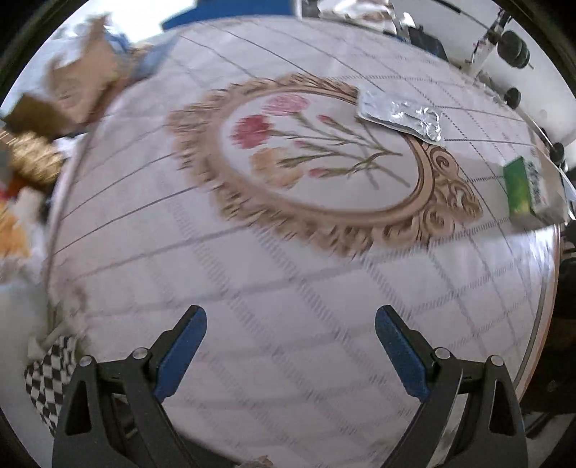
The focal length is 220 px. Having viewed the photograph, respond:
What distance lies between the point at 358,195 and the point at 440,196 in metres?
0.09

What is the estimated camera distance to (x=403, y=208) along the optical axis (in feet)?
0.63

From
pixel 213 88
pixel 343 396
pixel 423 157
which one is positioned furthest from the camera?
pixel 213 88

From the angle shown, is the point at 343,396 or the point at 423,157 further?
the point at 423,157

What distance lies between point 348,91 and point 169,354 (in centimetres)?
29.7

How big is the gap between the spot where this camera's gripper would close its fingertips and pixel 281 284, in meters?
0.06

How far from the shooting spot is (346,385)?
17.0 centimetres

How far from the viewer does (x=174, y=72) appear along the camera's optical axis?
0.25 m

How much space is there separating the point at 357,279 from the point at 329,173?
0.331 feet

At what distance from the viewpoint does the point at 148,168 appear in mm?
219

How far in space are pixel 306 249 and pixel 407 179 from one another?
0.13 m

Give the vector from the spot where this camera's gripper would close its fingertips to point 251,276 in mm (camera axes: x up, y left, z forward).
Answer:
(7, 34, 61)

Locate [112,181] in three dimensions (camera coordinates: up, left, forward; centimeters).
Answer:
(8.7, 24.6, 22.2)

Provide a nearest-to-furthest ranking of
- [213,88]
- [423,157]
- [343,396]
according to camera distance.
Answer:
1. [343,396]
2. [423,157]
3. [213,88]

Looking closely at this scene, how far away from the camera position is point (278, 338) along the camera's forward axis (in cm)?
18.1

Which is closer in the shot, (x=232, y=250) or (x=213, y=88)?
(x=232, y=250)

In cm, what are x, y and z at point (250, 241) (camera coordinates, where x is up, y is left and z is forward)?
(0.3, 3.7, 19.6)

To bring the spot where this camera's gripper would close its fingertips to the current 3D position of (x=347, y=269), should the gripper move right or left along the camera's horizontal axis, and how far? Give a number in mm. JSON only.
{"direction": "right", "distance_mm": 49}

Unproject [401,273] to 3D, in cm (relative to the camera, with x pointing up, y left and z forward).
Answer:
(-2.6, -10.0, 18.2)

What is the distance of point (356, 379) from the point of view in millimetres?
170

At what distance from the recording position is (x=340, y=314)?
7.13 inches

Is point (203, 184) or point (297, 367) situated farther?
point (203, 184)

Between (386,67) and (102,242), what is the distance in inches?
18.07

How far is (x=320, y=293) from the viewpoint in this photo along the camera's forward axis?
0.607ft

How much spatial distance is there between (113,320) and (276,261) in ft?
0.71

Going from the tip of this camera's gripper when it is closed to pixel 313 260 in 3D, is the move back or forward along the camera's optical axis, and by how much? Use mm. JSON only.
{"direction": "forward", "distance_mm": 59}

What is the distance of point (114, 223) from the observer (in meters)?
0.21
